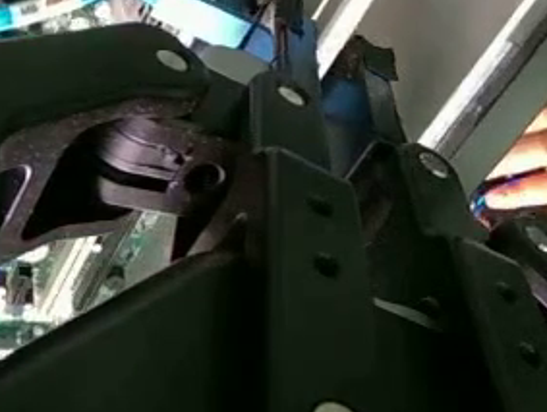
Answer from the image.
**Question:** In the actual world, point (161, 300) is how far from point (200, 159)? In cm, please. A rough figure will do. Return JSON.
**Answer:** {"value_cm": 4}

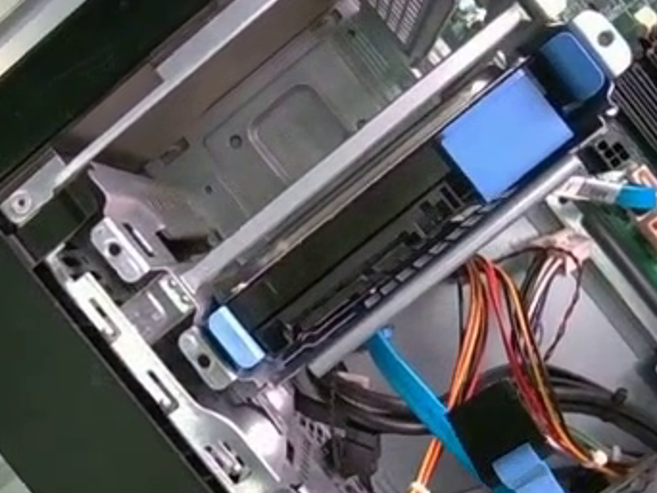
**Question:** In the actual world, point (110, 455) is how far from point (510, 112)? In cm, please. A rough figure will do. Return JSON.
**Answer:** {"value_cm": 13}

